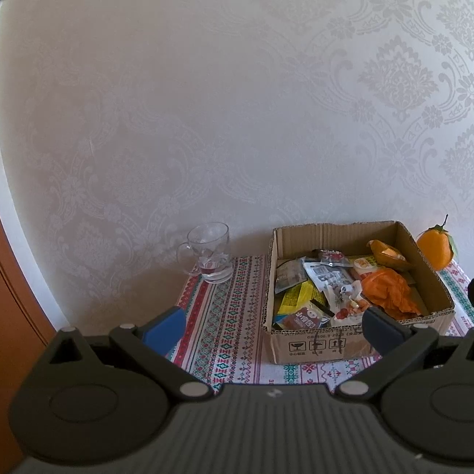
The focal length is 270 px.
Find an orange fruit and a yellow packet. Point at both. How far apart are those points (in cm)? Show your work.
Orange fruit: at (436, 242), depth ≈ 45.2 cm
Yellow packet: at (304, 292), depth ≈ 41.0 cm
Difference across the image ≈ 27.1 cm
Depth difference = 45.2 - 41.0 = 4.2 cm
Total distance = √(difference across the image² + depth difference²) = √(27.1² + 4.2²) = 27.4 cm
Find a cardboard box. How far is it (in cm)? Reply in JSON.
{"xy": [290, 242], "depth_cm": 52.2}
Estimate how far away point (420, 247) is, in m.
0.480
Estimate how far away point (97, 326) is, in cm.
69.9
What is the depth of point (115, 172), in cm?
48.1
